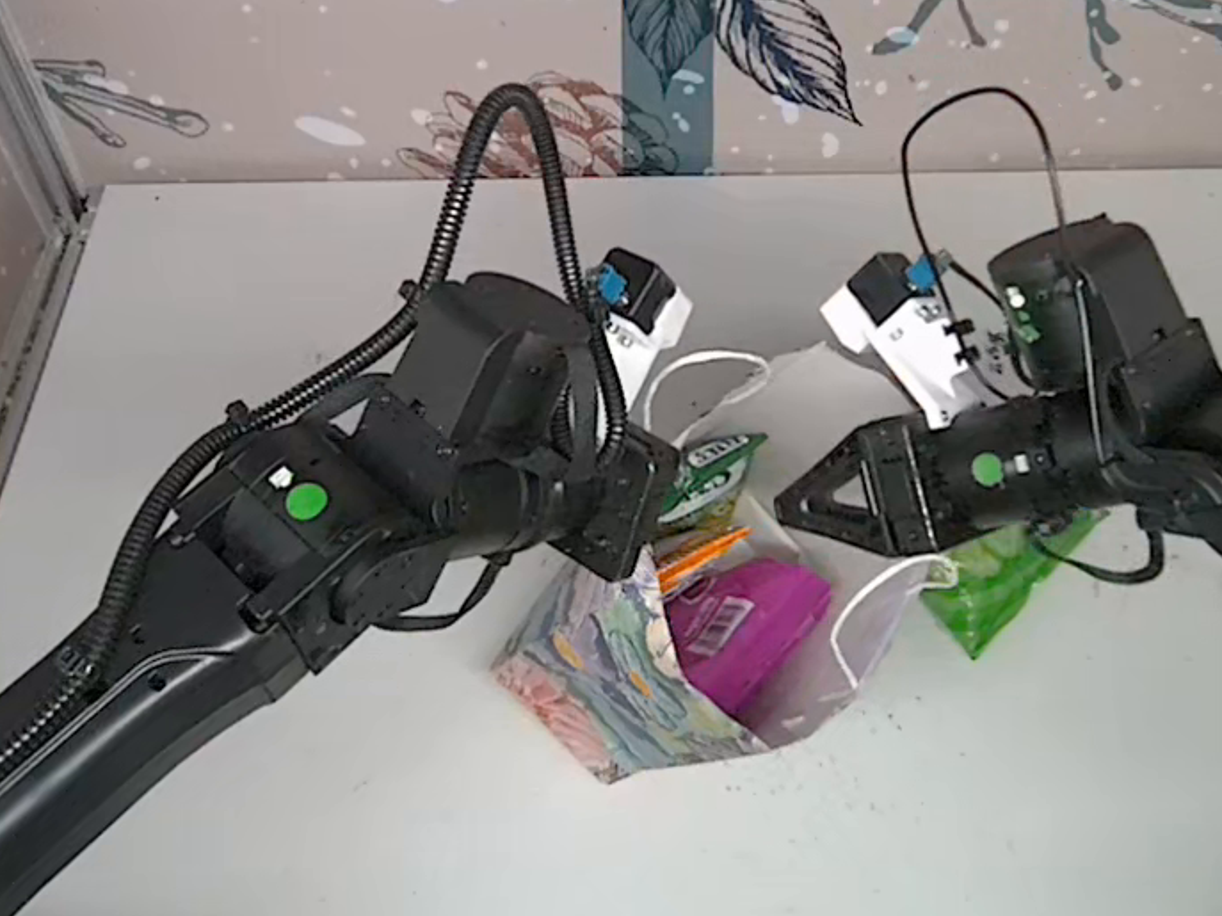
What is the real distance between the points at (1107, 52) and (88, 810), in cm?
104.2
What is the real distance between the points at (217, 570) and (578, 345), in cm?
16.1
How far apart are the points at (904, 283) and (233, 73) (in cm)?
74.2
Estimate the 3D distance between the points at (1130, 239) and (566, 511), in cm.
27.3
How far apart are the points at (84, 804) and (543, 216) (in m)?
0.299
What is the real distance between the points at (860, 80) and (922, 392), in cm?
62.3
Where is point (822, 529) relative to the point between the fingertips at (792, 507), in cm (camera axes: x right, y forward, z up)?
1.0, -3.7, -0.5
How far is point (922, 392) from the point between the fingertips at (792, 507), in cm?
10.9
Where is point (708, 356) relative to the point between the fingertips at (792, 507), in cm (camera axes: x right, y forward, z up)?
-4.9, -5.7, 8.4
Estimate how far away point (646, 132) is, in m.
1.236
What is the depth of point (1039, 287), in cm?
55.8
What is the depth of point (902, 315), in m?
0.640
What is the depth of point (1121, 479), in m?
0.530
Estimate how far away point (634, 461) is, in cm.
60.4
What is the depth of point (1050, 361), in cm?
56.8
